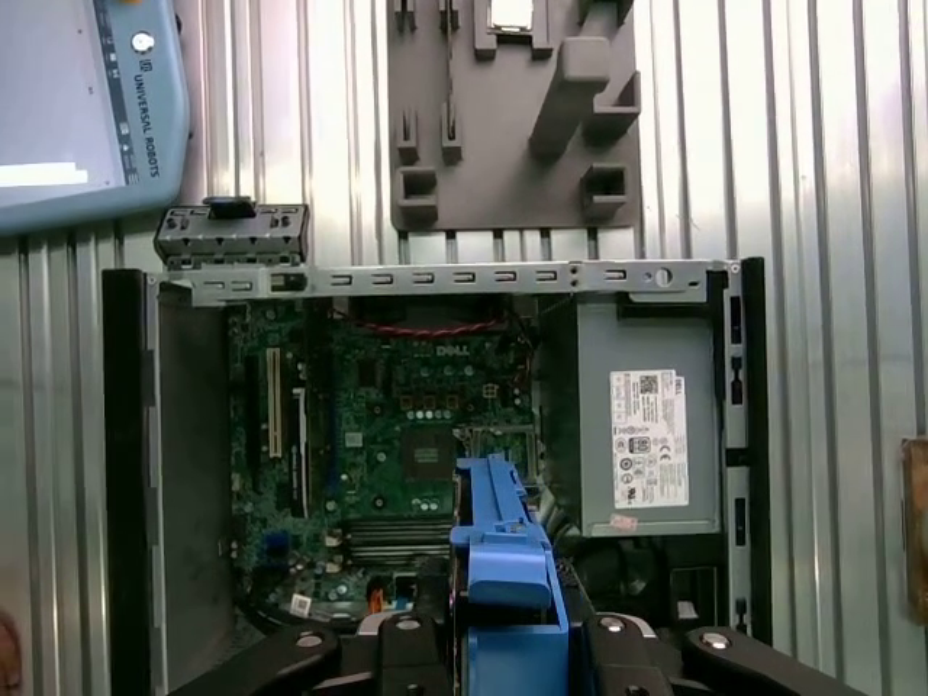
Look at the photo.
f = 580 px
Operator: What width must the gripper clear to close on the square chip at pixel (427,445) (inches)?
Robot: About 1.6 inches
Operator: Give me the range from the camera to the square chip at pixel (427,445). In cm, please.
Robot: About 45.8 centimetres
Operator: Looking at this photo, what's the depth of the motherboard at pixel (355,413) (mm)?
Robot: About 459 millimetres
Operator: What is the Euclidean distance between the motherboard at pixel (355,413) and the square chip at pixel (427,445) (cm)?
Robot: About 6.2 centimetres
